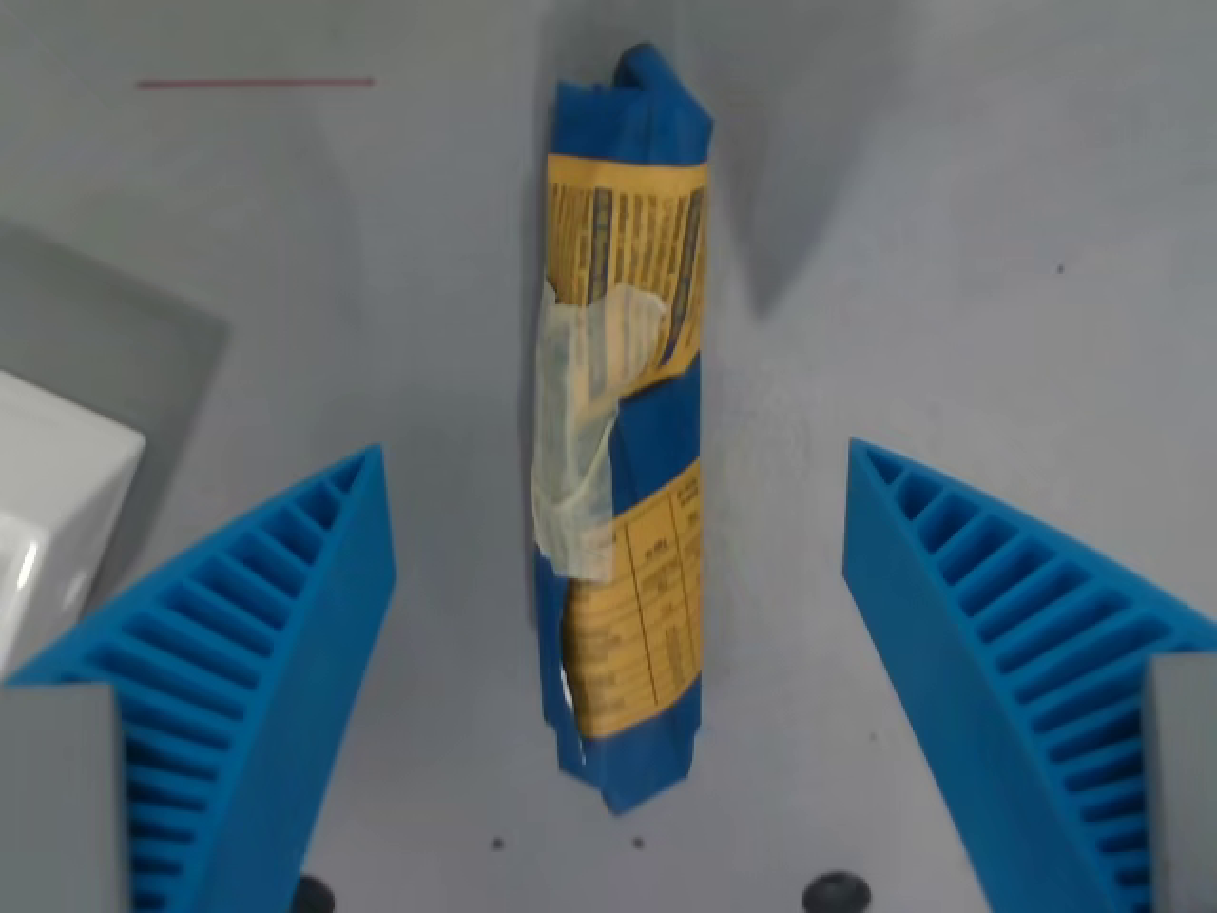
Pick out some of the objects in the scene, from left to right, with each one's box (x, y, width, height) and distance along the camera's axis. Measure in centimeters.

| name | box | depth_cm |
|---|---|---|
| white box | [0, 371, 145, 304] | 22.9 |
| blue and yellow packet | [534, 46, 177, 766] | 23.6 |

